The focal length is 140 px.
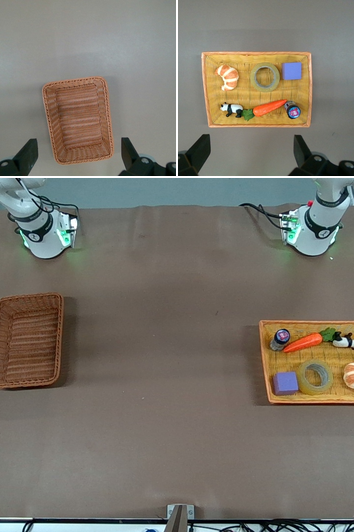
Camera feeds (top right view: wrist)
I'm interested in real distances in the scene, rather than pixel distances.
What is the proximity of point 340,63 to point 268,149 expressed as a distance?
0.48 m

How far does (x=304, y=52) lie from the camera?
0.51m

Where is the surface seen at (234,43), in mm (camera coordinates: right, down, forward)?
(-128, -177, 563)

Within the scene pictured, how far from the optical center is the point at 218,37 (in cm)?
55.7

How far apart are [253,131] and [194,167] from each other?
20.40 inches

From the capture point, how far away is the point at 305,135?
0.63 metres

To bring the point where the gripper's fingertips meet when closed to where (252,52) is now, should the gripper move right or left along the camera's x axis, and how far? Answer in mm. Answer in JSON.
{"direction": "left", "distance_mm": 33}

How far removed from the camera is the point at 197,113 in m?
0.59

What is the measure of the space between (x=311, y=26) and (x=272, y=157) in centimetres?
58.3

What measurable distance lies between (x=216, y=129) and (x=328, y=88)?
0.51 m

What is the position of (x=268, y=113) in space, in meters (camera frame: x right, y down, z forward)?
(0.011, 0.106, 0.598)

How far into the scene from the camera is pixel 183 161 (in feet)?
0.33

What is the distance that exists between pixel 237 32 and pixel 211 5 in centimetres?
13.8

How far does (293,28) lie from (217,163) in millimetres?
671

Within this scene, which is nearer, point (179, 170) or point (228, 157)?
point (179, 170)

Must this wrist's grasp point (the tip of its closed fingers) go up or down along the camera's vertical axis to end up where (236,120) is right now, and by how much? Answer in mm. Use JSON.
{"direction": "down", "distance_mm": 65}

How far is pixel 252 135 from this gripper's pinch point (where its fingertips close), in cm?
47.9

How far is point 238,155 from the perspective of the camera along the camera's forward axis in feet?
2.06

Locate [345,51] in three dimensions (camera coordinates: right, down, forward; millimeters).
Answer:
(321, -148, 587)

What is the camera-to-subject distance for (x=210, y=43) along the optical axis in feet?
1.83

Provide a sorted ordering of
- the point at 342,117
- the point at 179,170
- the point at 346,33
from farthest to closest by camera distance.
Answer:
the point at 342,117 → the point at 346,33 → the point at 179,170

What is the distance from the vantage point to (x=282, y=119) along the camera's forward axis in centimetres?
57.7

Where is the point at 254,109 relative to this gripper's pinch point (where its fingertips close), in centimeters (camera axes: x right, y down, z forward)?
(-3.2, 2.3, 40.3)

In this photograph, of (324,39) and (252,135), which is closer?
(324,39)

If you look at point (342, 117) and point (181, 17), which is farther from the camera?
point (342, 117)

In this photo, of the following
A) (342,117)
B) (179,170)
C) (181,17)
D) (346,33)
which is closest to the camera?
(179,170)

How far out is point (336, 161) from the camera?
2.149 ft
